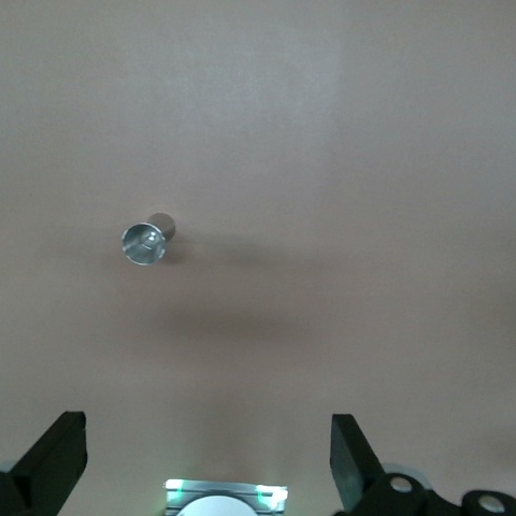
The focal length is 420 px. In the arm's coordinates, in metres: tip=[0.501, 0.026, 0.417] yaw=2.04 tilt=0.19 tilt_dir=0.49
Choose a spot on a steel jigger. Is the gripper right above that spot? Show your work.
Steel jigger: at (145, 239)
Spot straight below the gripper: (228, 221)
Gap right in the image ≈ -0.093 m
Gap up in the image ≈ 0.000 m
Image right, in the arm's axes = (cos(yaw), sin(yaw)) = (cos(2.04), sin(2.04)) = (-0.452, 0.892)
Image up, in the arm's axes = (-sin(yaw), cos(yaw)) = (-0.892, -0.452)
Move = gap right × image right + gap up × image up = -0.093 × (-0.452, 0.892) + 0.000 × (-0.892, -0.452) = (0.042, -0.083) m
Target = tip + move = (0.501, 0.026) + (0.042, -0.083) = (0.543, -0.057) m
Distance to move = √(0.042² + (-0.083)²) = 0.093 m
Lined up (within 0.02 m)? 0.093 ≥ 0.02, so no
